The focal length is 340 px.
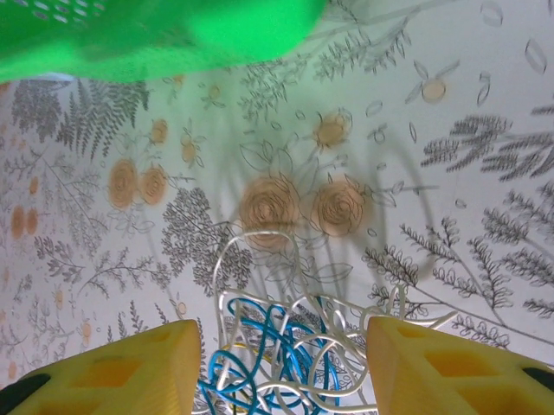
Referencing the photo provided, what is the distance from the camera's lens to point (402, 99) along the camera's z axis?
148 millimetres

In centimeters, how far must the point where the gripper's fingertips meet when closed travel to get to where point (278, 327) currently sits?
8.0

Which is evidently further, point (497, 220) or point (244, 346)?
point (244, 346)

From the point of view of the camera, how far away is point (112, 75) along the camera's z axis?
0.751ft

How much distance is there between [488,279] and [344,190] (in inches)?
2.69

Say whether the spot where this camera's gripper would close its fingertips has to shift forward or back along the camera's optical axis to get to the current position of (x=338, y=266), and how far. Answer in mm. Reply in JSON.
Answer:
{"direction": "forward", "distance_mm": 66}

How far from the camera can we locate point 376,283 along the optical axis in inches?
5.84

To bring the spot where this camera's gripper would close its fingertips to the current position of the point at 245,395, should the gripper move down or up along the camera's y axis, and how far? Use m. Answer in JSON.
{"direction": "down", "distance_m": 0.059}

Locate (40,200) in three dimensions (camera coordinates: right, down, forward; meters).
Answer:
(-0.254, -0.008, 0.355)

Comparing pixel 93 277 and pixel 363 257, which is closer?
pixel 363 257

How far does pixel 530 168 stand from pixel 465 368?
8.6 cm

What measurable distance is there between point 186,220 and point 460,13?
18.2 cm

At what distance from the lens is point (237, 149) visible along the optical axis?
7.90 inches

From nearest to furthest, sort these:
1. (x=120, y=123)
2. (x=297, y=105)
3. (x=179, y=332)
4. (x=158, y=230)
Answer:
(x=179, y=332), (x=297, y=105), (x=158, y=230), (x=120, y=123)

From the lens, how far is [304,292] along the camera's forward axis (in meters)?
0.167

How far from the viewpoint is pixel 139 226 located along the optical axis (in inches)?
9.85

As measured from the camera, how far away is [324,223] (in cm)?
16.5

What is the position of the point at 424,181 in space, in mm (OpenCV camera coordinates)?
(60, -11, 140)

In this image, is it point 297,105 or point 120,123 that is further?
point 120,123

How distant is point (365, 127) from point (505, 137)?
0.056 m

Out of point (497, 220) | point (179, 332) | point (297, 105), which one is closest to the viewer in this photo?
point (179, 332)

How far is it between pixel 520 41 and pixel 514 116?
1.10 inches

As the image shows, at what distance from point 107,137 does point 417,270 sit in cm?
26.5

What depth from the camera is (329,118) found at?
0.167 m

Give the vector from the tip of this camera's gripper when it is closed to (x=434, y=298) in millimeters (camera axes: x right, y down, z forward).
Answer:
(61, 1, 41)

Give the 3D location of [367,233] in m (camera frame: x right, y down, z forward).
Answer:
(0.040, 0.012, 0.152)

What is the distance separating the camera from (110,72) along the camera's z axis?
0.212 meters
